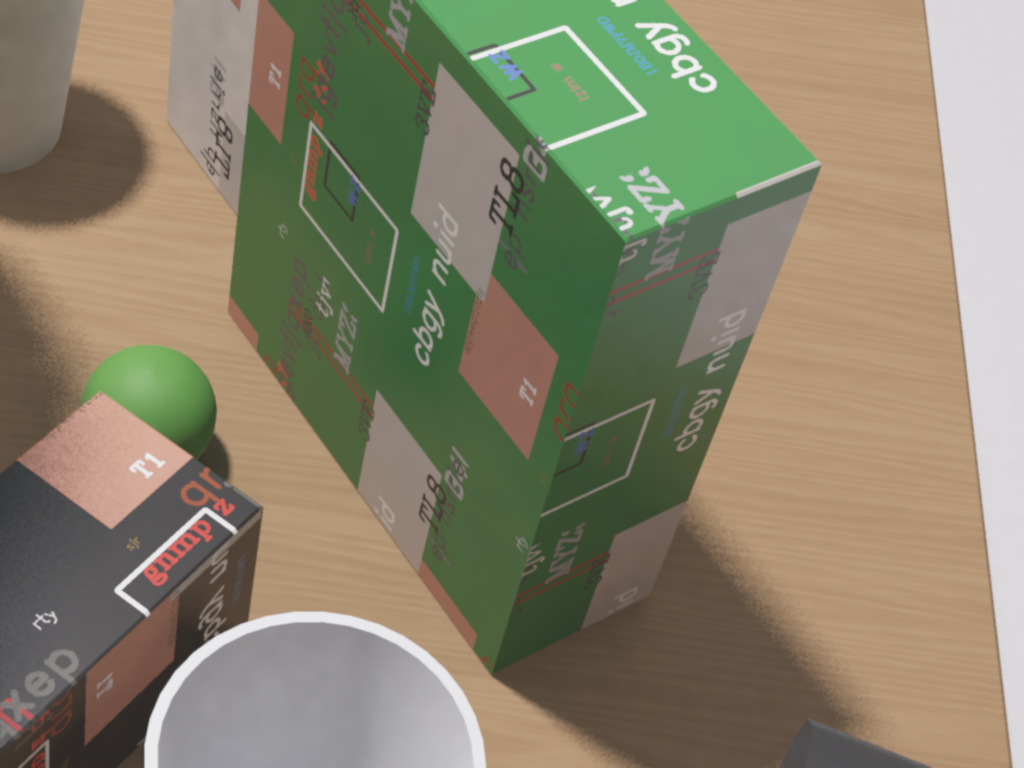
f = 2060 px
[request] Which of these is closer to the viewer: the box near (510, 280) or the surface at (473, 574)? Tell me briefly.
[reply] The box near (510, 280) is closer.
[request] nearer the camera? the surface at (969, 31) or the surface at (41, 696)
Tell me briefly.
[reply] The surface at (41, 696), by the look of it.
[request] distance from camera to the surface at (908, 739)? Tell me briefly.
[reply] Somewhere near 65.2 cm.
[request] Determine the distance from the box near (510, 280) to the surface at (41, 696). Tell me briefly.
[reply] They're about 16.2 cm apart.
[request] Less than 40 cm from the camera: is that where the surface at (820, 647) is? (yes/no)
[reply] No.
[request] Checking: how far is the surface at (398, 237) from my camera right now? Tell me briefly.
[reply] About 58.7 cm from the camera.
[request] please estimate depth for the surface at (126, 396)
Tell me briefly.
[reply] The depth is 63.5 cm.
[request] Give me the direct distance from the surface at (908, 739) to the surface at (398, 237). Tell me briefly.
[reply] approx 23.0 cm
